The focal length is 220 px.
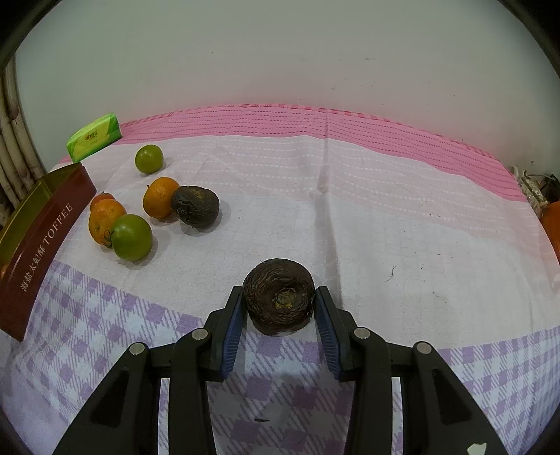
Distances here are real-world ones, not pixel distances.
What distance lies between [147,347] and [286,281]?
0.072 meters

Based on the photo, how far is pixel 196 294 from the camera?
126 mm

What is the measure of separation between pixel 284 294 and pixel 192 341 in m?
0.052

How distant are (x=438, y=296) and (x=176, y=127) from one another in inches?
16.94

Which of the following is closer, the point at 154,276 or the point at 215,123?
the point at 154,276

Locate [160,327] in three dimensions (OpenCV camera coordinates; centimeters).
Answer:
(-7.3, 5.5, 11.0)

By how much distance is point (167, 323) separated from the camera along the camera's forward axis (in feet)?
0.369

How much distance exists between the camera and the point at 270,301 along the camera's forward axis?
104 millimetres

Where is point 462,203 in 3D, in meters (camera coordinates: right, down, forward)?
(0.222, -0.042, 0.187)

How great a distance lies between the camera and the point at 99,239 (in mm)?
128

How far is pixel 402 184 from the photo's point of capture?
0.201 m

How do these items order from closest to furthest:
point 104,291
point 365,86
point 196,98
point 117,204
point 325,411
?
point 325,411
point 104,291
point 117,204
point 365,86
point 196,98

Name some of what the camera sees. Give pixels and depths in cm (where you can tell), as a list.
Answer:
- lone green fruit (148,158): 20.4 cm
- dark wrinkled fruit (278,295): 10.5 cm
- green tissue pack (94,136)
- green tomato (132,237): 12.5 cm

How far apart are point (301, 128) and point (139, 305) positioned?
29.0cm

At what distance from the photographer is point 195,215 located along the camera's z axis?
145mm

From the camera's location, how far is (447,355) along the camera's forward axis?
0.091 metres

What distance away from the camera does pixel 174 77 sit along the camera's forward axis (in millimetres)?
327

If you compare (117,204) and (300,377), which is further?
(117,204)
